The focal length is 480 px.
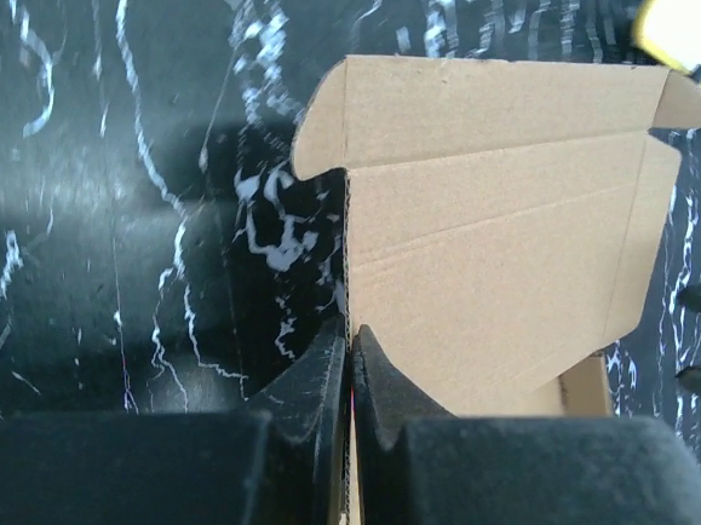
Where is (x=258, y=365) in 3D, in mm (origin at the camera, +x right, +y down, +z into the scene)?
(-37, 41, 189)

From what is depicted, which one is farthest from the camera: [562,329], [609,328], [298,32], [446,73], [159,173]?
[609,328]

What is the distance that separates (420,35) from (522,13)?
0.087 meters

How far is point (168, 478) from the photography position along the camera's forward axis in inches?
1.20

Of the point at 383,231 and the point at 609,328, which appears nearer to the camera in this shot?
the point at 383,231

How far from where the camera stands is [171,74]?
0.166 metres

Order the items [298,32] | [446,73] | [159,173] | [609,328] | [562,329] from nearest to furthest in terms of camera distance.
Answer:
1. [446,73]
2. [159,173]
3. [298,32]
4. [562,329]
5. [609,328]

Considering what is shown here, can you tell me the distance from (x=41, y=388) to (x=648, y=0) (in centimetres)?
37.3

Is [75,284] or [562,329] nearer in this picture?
[75,284]

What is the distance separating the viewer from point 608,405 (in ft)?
0.952

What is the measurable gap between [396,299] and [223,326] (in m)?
0.069

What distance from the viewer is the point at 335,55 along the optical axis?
0.204 metres

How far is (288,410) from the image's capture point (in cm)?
8.0

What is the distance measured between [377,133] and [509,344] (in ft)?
0.400

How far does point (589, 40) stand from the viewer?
0.319 m

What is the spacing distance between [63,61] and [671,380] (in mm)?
508

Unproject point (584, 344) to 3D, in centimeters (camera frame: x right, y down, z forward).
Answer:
(12.7, 4.4, 25.4)

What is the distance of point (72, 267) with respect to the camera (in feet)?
0.495

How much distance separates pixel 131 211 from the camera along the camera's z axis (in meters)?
0.160

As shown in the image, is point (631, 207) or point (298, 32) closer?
point (298, 32)

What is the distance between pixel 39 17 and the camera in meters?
0.144

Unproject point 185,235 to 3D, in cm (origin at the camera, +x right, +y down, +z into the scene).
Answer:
(-5.9, -1.0, 17.1)

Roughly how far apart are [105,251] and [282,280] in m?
0.066
